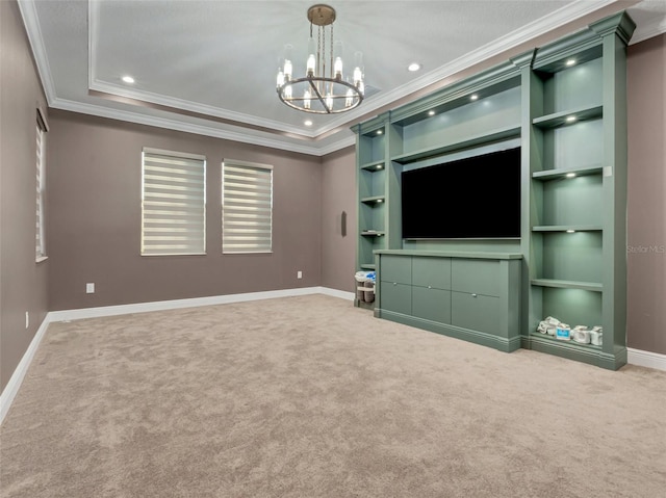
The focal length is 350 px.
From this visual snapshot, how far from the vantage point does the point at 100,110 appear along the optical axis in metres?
4.43

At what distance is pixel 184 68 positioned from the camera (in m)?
3.71

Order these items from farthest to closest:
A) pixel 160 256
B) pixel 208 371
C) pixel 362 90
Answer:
1. pixel 160 256
2. pixel 362 90
3. pixel 208 371

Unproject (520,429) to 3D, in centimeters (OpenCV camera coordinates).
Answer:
(94, 90, 176)

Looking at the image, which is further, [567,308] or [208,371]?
[567,308]

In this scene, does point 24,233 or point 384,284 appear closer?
point 24,233

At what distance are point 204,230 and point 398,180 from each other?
2888 mm

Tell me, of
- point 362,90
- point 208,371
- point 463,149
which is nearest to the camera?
point 208,371

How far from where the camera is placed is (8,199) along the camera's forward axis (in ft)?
7.13

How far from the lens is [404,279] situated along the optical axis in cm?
404

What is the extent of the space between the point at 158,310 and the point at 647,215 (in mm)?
5312

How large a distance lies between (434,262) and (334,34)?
2.36 meters

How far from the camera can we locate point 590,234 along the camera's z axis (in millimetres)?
2938

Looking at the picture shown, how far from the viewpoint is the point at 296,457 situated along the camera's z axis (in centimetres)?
153

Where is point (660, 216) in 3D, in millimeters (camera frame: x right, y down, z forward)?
(2445, -241, 2637)

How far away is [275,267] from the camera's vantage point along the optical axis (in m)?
5.95

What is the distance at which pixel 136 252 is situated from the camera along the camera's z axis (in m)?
4.71

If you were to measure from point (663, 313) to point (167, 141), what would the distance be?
5.67m

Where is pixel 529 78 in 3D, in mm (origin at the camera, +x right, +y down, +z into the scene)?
(1716, -1493, 3088)

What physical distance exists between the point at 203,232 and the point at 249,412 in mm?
3771

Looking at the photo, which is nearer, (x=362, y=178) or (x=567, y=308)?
(x=567, y=308)

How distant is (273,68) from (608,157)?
3.16 meters

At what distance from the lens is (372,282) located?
15.6 feet
